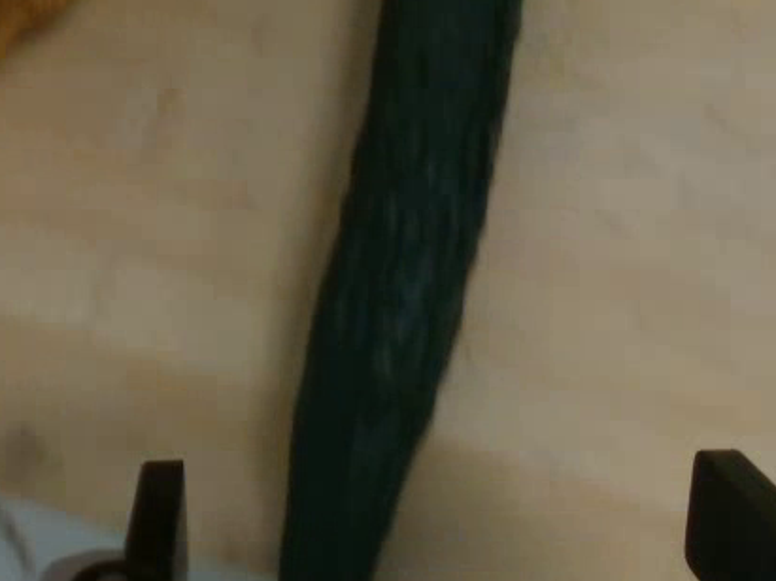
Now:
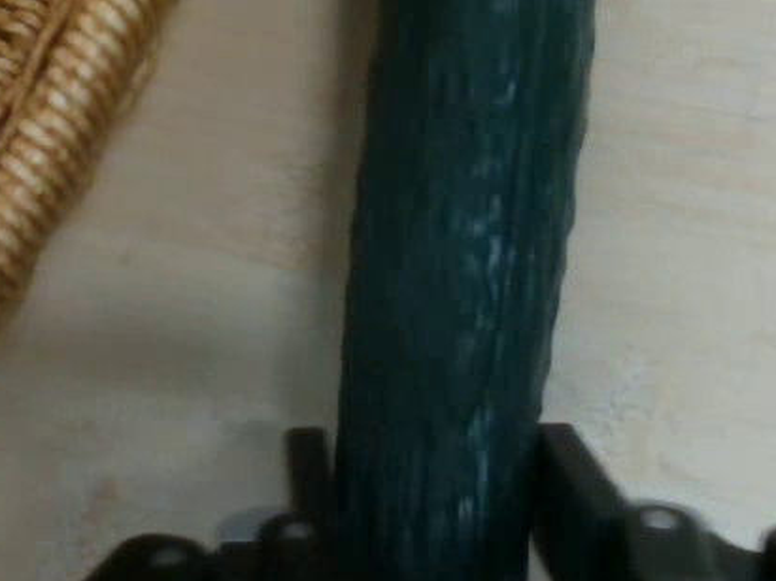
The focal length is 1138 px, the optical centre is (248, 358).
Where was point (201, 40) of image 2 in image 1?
out of view
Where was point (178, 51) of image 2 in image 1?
out of view
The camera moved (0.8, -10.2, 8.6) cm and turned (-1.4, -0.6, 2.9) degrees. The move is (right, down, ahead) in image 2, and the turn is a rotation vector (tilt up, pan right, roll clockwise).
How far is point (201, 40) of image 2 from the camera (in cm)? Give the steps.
Same point in image 1: out of view, so can't triangulate
Depth ≈ 23.0 cm
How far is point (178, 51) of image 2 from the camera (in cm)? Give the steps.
Same point in image 1: out of view, so can't triangulate
Depth ≈ 23.1 cm
